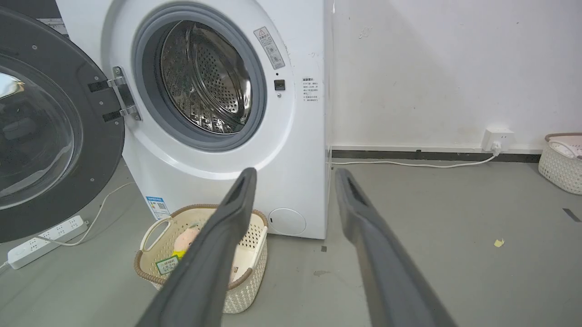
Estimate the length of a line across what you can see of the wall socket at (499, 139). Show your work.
Actual size ≈ 12.3 cm
Edges: (483, 139), (515, 140)
Size in the image = sqrt((515 - 483)^2 + (140 - 139)^2) = 32 px
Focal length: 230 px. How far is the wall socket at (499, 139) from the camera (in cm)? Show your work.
Distance = focal length * actual size / size in the image = 230 * 12.3 / 32 = 88.4 cm
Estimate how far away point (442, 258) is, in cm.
63.2
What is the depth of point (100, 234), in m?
0.809
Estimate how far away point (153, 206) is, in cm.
76.8
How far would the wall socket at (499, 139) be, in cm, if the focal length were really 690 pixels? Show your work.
Distance = focal length * actual size / size in the image = 690 * 12.3 / 32 = 265.2 cm
